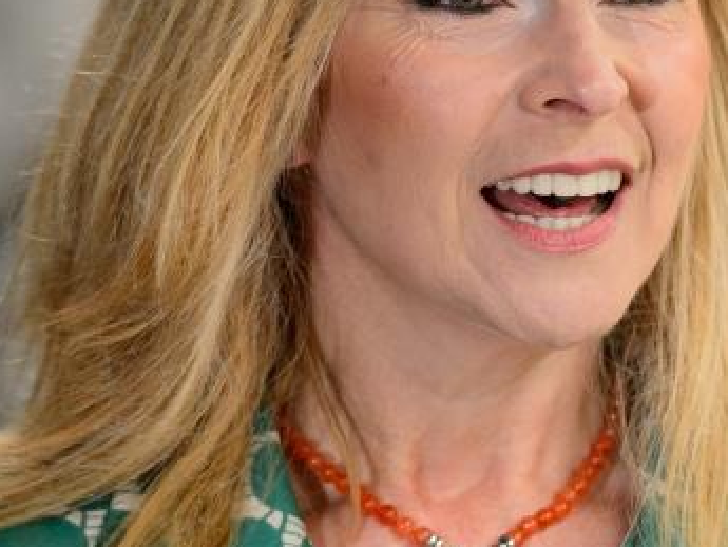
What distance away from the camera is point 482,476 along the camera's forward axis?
11.1 feet

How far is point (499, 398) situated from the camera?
333 centimetres

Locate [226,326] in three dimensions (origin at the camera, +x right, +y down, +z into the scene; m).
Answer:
(-0.08, 0.03, 3.34)

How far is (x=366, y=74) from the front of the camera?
3.14 metres

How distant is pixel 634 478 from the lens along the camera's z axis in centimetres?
345

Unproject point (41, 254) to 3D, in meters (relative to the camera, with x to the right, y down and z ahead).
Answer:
(-0.20, -0.01, 3.47)

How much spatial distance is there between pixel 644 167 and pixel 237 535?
342 mm

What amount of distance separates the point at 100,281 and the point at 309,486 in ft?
0.59

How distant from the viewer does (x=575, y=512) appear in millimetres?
3424

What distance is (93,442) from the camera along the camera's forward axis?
334cm

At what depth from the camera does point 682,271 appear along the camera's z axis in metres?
3.44

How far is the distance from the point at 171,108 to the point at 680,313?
1.25ft

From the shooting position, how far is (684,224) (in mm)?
3430

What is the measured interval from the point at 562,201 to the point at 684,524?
30 cm

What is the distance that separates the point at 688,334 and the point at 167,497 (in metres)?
0.35

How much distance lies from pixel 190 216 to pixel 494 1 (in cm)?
24

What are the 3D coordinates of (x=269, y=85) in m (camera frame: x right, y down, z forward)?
(-0.05, -0.11, 3.18)

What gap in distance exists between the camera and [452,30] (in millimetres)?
3107
